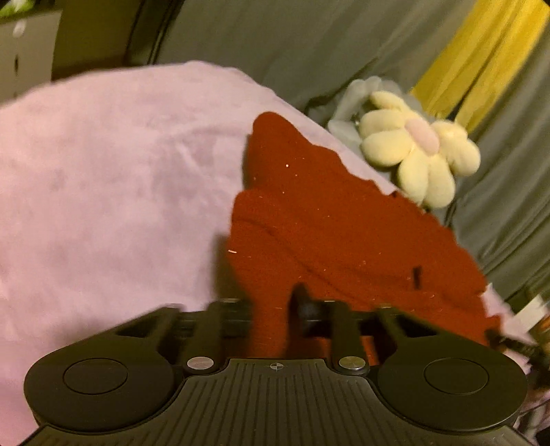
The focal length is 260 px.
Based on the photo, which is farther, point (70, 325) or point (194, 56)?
point (194, 56)

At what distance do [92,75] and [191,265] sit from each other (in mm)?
344

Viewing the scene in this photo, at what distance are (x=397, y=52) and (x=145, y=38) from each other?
60.71 inches

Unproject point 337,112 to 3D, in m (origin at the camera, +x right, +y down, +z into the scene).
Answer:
(0.239, -0.442, 0.907)

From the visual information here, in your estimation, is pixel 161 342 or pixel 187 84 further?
pixel 187 84

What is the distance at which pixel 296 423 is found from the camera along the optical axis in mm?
41

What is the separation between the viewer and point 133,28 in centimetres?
112.9

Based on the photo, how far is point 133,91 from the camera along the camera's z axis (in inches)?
11.01

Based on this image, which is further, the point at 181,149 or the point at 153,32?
the point at 153,32

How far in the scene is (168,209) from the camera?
0.199 metres

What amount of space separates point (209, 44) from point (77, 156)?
4.194 feet

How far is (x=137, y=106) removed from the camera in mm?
264

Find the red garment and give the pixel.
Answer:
(330, 226)

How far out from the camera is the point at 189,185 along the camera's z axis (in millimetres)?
228

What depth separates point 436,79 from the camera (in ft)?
2.887

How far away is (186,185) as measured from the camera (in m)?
0.227

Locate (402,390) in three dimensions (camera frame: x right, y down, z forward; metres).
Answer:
(0.030, 0.039, 0.046)

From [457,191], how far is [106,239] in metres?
1.331
